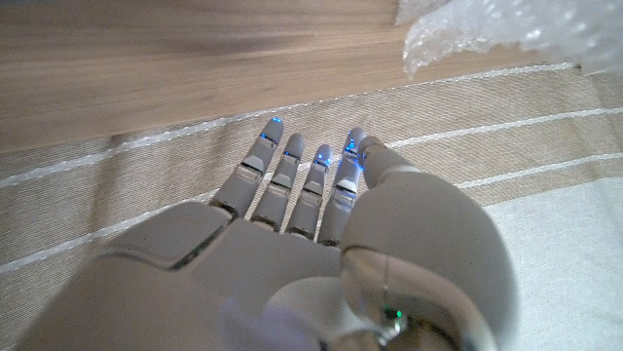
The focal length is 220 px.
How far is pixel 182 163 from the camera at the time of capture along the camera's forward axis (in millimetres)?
366

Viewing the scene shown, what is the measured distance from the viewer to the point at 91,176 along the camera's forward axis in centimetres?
33.5

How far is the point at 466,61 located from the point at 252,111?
1.236 feet

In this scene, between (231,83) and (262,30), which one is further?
(231,83)

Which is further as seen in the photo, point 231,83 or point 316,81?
point 316,81

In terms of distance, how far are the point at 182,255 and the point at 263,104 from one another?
32.4 centimetres

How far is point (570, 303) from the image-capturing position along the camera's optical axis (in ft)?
1.842

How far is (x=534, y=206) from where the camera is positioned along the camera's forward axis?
0.523 meters

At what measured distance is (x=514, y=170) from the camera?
0.506 meters

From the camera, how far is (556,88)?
20.22 inches

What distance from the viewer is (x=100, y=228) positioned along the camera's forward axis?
343 millimetres

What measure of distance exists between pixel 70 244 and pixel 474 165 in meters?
0.759

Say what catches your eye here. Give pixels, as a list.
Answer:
- Bubble Wrap (506, 27)

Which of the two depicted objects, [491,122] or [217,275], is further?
[491,122]

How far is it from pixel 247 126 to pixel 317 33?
0.228 metres

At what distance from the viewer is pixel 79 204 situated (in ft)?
1.094

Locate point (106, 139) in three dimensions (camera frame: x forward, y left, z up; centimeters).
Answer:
(33.7, 32.5, 6.2)

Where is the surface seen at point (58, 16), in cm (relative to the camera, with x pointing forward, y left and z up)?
(12.0, 14.2, 8.5)
